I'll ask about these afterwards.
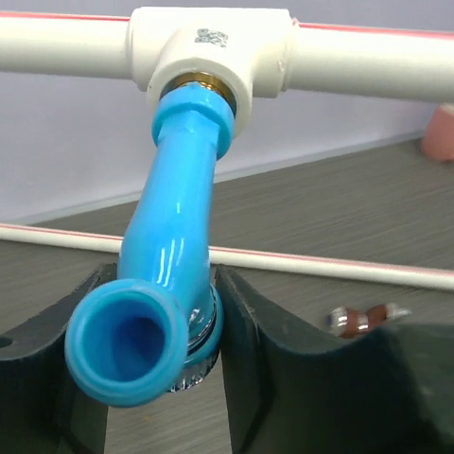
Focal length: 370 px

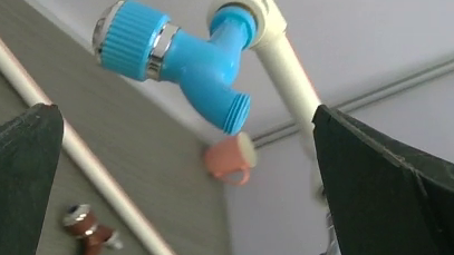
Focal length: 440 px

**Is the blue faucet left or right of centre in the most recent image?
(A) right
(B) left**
(B)

